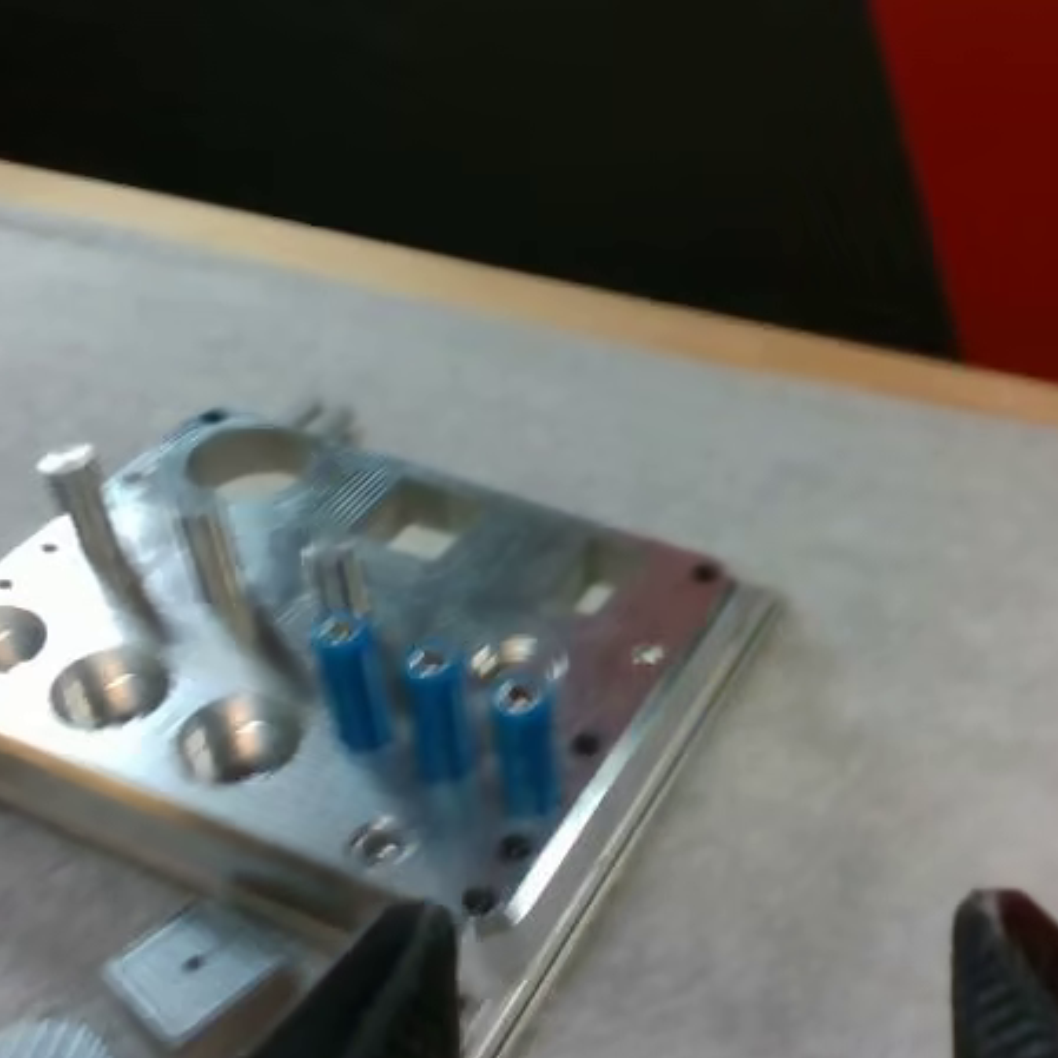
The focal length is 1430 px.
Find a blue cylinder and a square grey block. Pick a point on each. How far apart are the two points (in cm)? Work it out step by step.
Blue cylinder: pixel (347, 658), depth ≈ 43.2 cm
Square grey block: pixel (206, 964), depth ≈ 43.4 cm
Gap across the image ≈ 10.1 cm
Depth gap = 43.4 − 43.2 = 0.2 cm
Straight-line distance = √(gap across the image² + depth gap²) = √(10.1² + 0.2²) = 10.1 cm
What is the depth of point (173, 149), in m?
1.260
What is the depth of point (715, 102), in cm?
102.4
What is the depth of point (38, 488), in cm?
65.7
